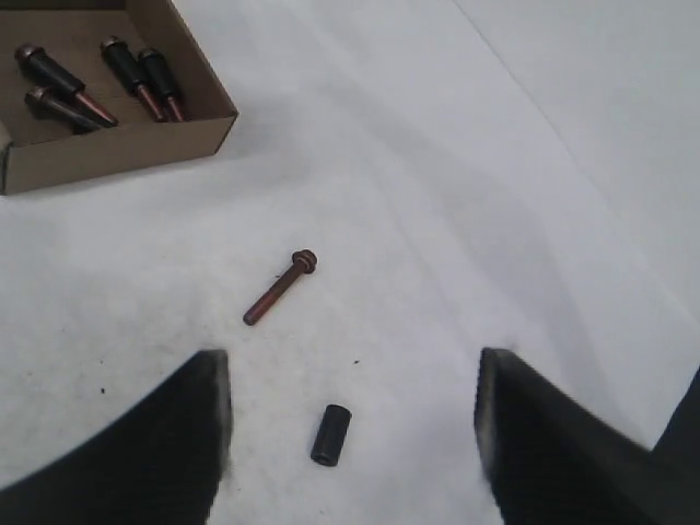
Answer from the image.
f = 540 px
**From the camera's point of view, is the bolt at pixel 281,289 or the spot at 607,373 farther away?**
The spot at 607,373

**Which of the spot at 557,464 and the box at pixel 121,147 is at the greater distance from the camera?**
The box at pixel 121,147

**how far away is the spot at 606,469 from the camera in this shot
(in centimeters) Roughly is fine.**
7 centimetres

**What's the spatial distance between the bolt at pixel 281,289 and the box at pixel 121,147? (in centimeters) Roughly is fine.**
14 centimetres

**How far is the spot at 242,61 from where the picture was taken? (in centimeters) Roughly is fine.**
51 centimetres

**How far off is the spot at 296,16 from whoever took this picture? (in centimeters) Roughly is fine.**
59 centimetres

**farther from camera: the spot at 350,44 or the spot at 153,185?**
The spot at 350,44

